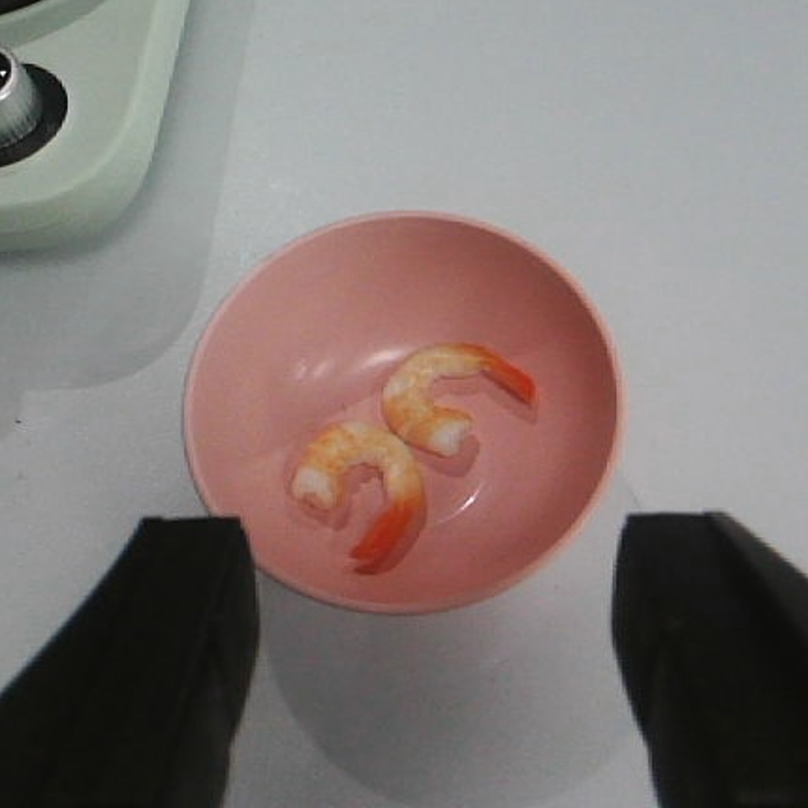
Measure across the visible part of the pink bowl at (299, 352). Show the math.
Physical span ≈ 13.3 cm
Edges: (269, 260), (540, 562)
Apparent span = √((540 − 269)² + (562 − 260)²) = 406 px
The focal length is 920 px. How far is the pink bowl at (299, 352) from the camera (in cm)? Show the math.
Distance from the camera = focal length × physical span ÷ apparent span = 920 × 13.3 ÷ 406 = 30.1 cm
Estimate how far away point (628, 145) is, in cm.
41.1
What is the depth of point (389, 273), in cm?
33.7
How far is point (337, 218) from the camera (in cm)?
39.7
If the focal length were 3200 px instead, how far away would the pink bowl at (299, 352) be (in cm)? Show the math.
Distance from the camera = focal length × physical span ÷ apparent span = 3200 × 13.3 ÷ 406 = 104.8 cm
